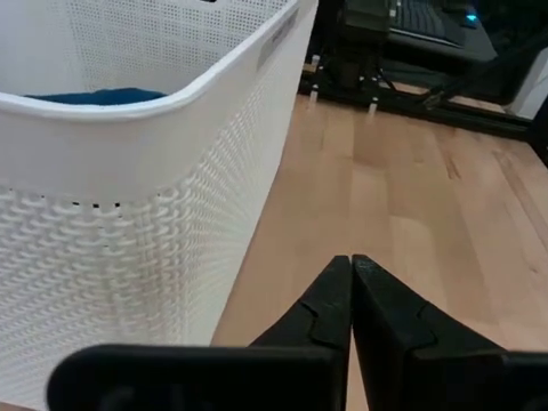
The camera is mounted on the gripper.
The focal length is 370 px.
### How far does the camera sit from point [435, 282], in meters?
0.353 m

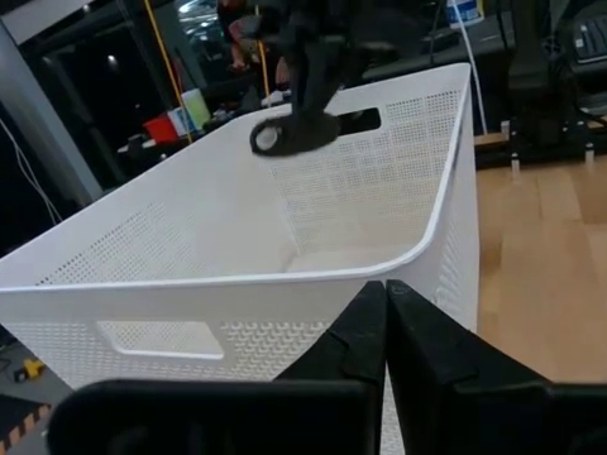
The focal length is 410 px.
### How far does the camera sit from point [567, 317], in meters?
0.360 m

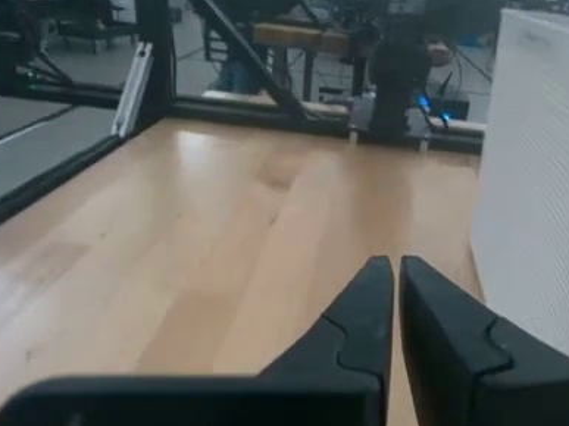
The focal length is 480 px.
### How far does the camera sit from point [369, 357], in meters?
0.062 m

